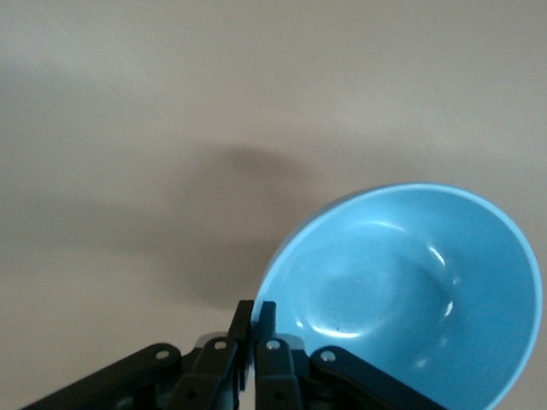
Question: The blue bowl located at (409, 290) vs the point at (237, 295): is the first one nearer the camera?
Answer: Yes

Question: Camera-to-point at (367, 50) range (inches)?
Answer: 9.3 in

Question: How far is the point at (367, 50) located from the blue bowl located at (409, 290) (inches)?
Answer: 6.6 in

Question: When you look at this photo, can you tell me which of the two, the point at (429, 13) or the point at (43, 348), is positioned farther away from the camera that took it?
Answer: The point at (43, 348)

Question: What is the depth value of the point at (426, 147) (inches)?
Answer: 10.2 in

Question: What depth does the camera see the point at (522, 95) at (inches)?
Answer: 10.1 in

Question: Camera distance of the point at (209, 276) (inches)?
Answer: 10.6 in

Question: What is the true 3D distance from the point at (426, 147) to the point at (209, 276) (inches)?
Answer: 7.9 in

